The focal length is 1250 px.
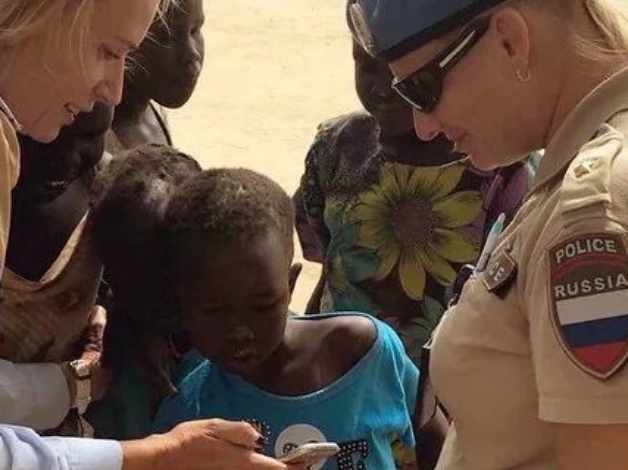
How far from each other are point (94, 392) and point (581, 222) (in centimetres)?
115

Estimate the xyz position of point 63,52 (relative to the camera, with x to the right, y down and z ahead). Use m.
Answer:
(-0.34, -0.25, 1.69)

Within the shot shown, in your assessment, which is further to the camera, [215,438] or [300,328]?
[300,328]

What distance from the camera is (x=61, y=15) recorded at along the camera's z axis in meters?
1.66

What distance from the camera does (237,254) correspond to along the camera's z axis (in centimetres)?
243

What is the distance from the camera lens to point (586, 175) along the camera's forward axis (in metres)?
1.53

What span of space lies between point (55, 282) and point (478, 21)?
100cm

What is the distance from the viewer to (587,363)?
1.51 metres

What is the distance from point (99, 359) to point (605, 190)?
116 cm

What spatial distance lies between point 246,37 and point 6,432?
1237cm

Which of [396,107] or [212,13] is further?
[212,13]

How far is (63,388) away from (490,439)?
2.74ft

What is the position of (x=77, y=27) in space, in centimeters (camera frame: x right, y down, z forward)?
(-32, -28, 168)

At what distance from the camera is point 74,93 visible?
1.74 meters

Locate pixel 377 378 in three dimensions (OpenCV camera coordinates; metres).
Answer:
(0.12, 0.29, 2.55)

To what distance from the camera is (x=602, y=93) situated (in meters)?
1.69

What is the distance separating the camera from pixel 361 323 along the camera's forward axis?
2.60m

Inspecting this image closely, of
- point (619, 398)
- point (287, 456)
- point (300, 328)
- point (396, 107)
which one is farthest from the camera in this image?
point (396, 107)

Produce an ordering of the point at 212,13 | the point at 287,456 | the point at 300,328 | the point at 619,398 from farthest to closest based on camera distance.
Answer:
the point at 212,13
the point at 300,328
the point at 287,456
the point at 619,398

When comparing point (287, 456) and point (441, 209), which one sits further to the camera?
point (441, 209)

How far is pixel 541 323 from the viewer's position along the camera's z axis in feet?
5.15

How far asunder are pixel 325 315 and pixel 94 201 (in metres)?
0.53

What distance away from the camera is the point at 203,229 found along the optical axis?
7.97ft
